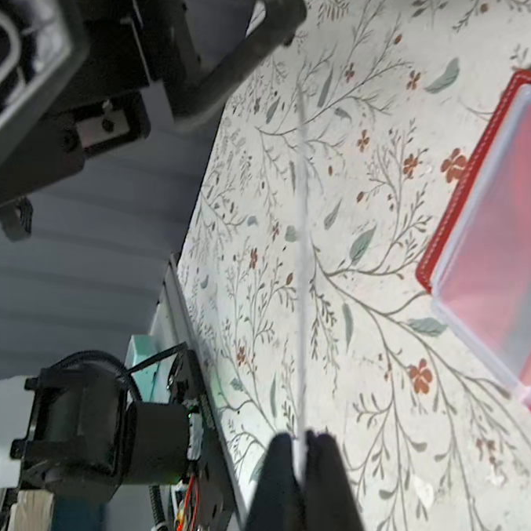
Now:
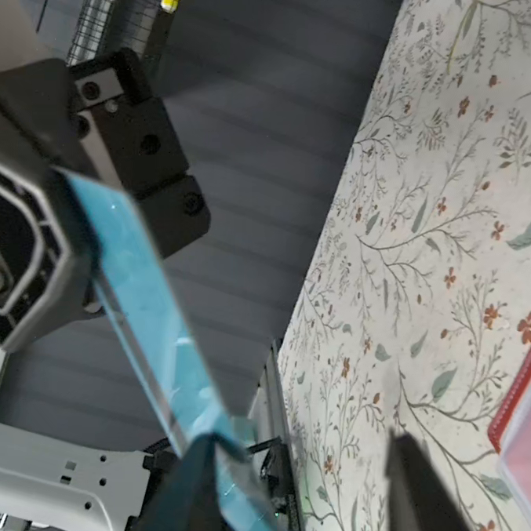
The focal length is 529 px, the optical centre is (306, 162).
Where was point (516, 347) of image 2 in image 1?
[441, 187]
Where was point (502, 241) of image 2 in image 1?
[419, 89]
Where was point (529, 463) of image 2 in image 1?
[466, 291]
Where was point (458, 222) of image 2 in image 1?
[369, 83]
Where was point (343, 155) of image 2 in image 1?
hidden
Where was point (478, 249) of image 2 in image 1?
[393, 103]
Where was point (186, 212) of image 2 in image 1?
moved
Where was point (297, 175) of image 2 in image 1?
hidden
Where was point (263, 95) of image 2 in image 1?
out of view
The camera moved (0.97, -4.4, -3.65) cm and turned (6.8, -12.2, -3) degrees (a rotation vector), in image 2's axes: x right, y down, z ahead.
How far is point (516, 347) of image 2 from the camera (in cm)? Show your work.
In image 1: (441, 187)
Lens distortion: small, but non-square pixels can throw off triangulation
Depth by eye ≈ 28.1 cm
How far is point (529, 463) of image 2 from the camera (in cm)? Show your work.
In image 1: (466, 291)
Lens distortion: small, but non-square pixels can throw off triangulation
Depth by eye ≈ 22.6 cm
